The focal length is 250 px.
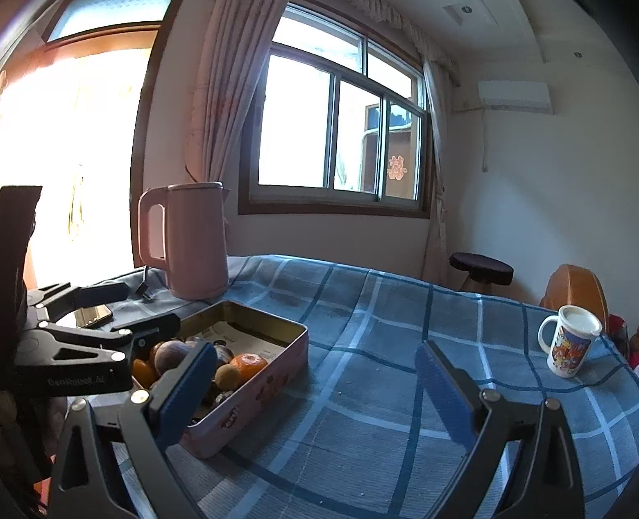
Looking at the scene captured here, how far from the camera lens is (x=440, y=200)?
2.231 metres

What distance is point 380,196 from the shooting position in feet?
6.289

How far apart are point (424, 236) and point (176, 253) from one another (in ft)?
7.670

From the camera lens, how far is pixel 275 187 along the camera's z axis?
4.463ft

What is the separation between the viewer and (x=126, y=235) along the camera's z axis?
93.4 cm

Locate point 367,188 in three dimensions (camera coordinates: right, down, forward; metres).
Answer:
(0.377, -0.562, 1.891)

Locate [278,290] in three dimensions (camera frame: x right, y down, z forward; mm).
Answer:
(-81, 61, 488)

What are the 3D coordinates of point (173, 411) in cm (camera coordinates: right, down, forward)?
(-4.9, 5.1, 6.3)

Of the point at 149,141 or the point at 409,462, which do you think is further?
the point at 149,141

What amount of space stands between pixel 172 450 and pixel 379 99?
2250 millimetres

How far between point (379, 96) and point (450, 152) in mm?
1040

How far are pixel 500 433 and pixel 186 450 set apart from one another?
0.751 feet

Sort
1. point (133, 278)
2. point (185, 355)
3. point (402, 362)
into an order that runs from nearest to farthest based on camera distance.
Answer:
point (185, 355), point (402, 362), point (133, 278)

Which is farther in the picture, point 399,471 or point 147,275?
point 147,275

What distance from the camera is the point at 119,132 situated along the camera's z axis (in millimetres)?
765

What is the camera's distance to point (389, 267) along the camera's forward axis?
2.105 metres

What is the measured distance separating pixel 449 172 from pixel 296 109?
1770mm

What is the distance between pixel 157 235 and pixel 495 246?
2671 millimetres

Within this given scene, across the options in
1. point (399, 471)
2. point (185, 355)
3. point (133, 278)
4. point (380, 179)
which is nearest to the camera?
point (399, 471)

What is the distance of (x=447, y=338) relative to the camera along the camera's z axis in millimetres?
358

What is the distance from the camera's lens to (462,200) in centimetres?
226.3

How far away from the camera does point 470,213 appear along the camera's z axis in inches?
86.99
